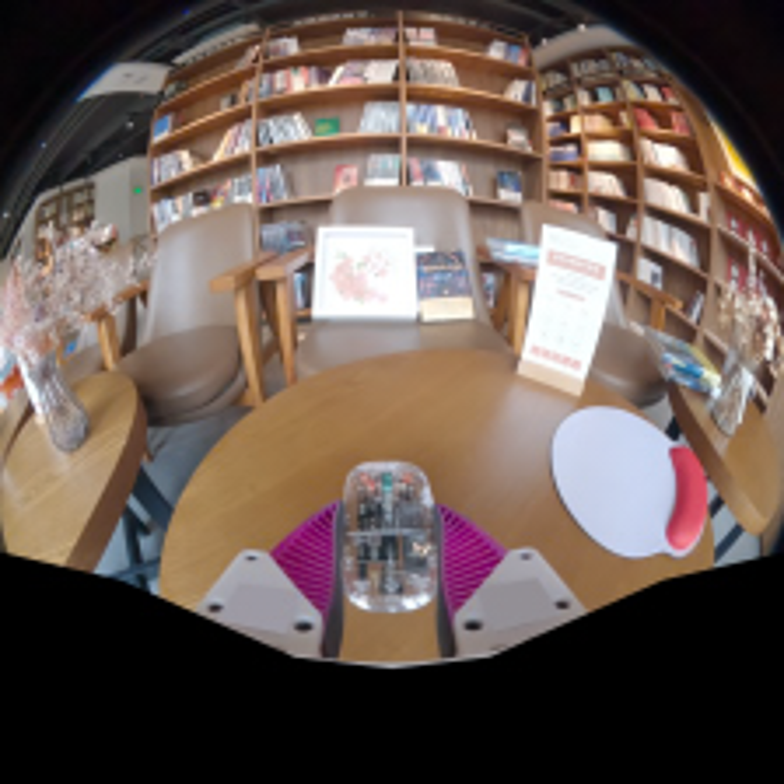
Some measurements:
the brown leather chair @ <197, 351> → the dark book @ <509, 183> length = 196.8 centimetres
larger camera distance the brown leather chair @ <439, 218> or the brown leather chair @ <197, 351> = The brown leather chair @ <439, 218>
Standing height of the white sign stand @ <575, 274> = 20.9 centimetres
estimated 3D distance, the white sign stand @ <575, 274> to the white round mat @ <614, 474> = 25.1 centimetres
